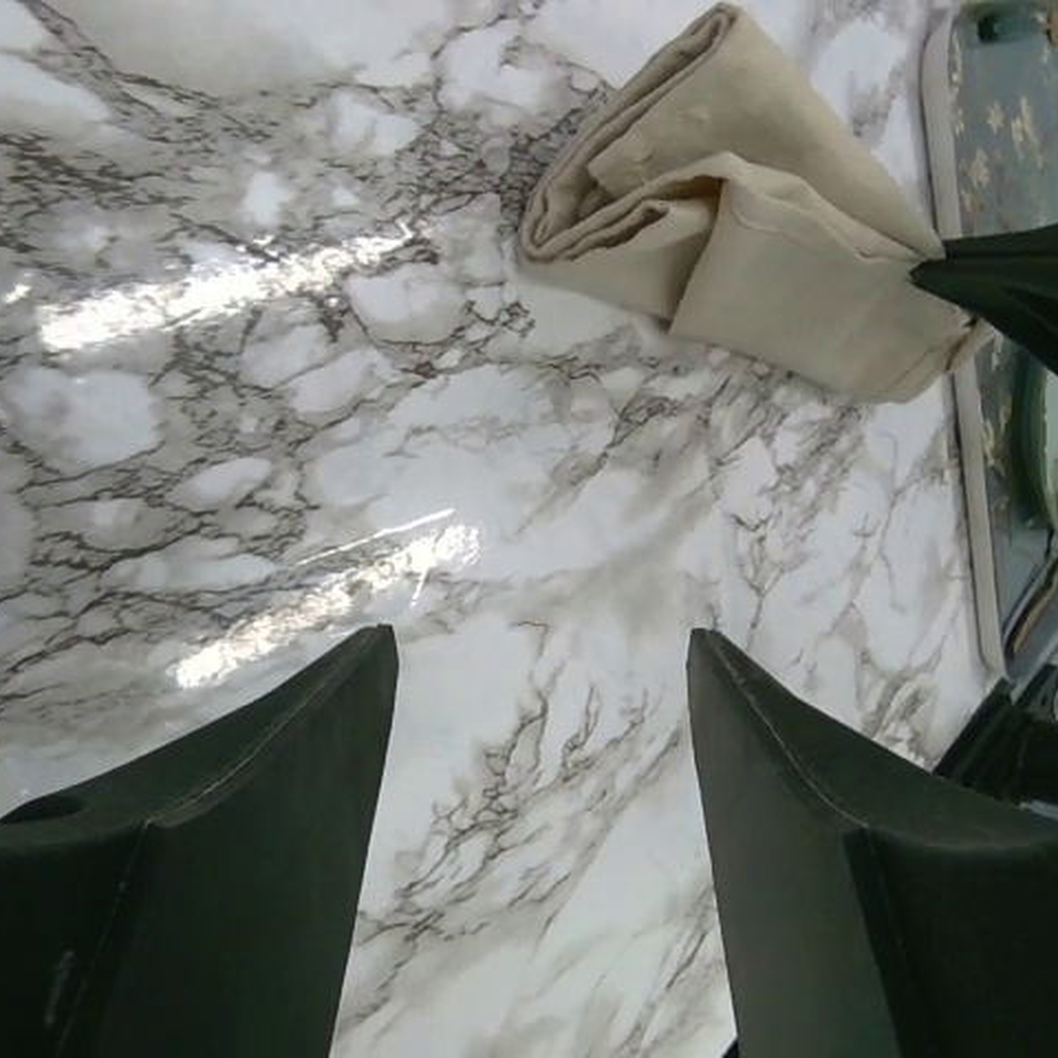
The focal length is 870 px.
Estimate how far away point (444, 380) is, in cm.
26.3
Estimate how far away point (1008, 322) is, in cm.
31.6
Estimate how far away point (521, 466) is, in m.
0.288
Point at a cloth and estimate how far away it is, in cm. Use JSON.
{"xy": [715, 203], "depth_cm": 26.7}
